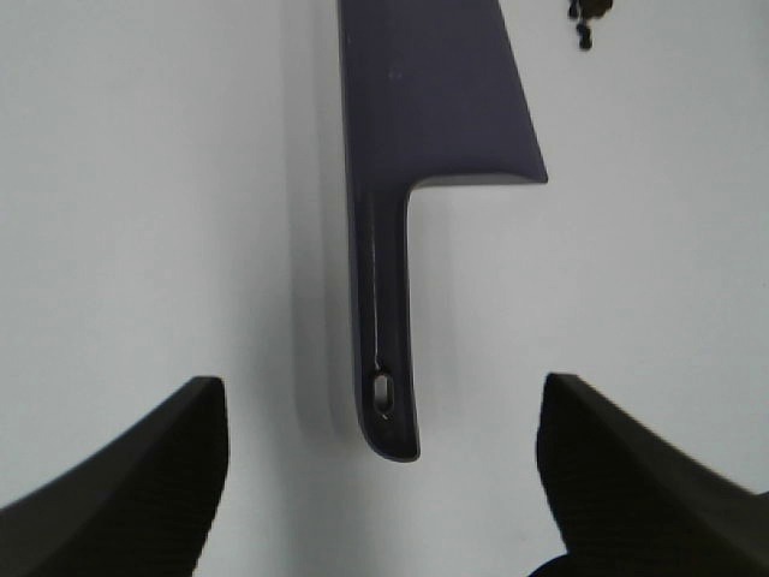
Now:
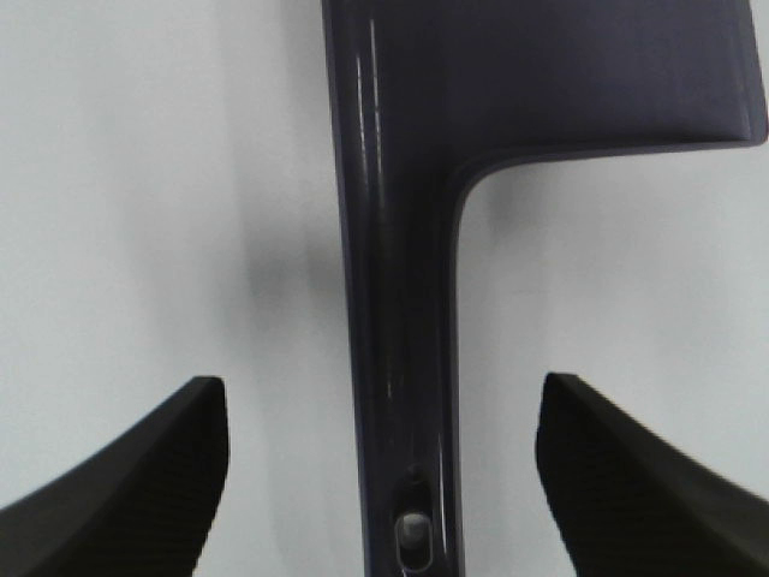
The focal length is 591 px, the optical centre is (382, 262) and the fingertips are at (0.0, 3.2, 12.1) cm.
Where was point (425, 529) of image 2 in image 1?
[389, 384]
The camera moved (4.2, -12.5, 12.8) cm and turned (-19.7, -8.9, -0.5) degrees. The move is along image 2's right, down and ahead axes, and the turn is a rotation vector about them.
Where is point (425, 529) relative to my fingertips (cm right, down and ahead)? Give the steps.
Same point in image 1: (389, 384)
Lens distortion: small
Corrected for the turn = (389, 384) rotated by (19.7, 8.9, 0.5) degrees = (482, 179)
Shift in y = 179 - 529 = -350 px
Pixels from centre = 179 - 262 = -83 px
Depth = (focal length * move down - pixels from centre * move ahead) / shift = (591 * (-12.5) - (-83) * 12.8) / (-350) = (-7387.5 - (-1062.4)) / (-350) = -6325.1 / (-350) = 18.1 cm
Right of the camera = (x - centre x) * depth / focal length = (425 - 382) * 18.1 / 591 = 1.3 cm
Down from the camera = (y - centre y) * depth / focal length = (529 - 262) * 18.1 / 591 = 8.2 cm
From the fingertips = (right, down, depth) - fingertips = (1.3, 8.2, 18.1) - (0.0, 3.2, 12.1) = (1.3, 5.0, 6.0) cm
Is that point where the fingertips would close? no
